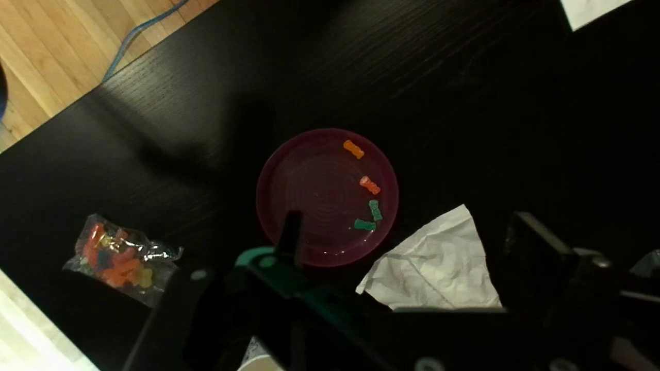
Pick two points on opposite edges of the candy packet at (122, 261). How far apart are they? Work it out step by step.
Actual size ≈ 8.5 cm
Edges: (111, 287), (137, 230)
Size in the image = sqrt((137 - 111)^2 + (287 - 230)^2) = 63 px
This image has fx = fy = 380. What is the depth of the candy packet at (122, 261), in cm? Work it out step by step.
Depth = focal length * actual size / size in the image = 380 * 8.5 / 63 = 51.3 cm
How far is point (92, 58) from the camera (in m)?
1.132
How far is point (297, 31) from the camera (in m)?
0.462
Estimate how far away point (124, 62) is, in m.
1.135
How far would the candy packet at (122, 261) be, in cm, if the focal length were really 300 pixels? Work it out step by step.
Depth = focal length * actual size / size in the image = 300 * 8.5 / 63 = 40.5 cm
